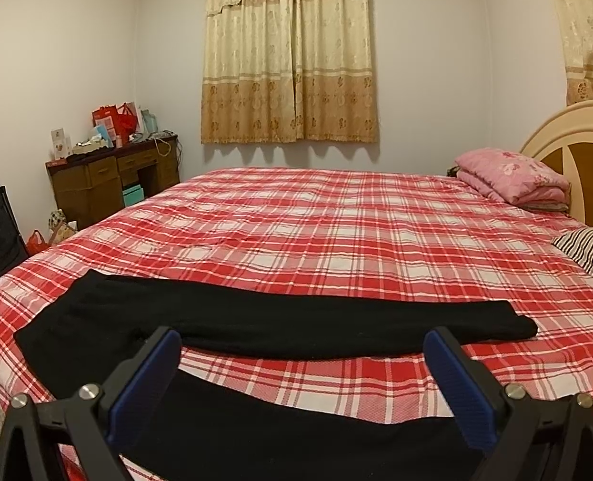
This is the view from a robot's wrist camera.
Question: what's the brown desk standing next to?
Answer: It's next to the bed, over on the left side.

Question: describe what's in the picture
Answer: A bedroom with a big bed covered in a red and white plaid sheet, black trousers laid out on it, pink bedding by the headboard, a cluttered wooden desk and closed curtains, with two gripper fingers in front.

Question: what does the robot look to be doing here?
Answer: It looks like it's about to handle or fold the black trousers spread on the bed.

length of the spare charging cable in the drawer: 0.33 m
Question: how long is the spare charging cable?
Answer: 0.33 m

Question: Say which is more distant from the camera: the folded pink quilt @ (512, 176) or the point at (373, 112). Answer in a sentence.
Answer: The point at (373, 112) is more distant.

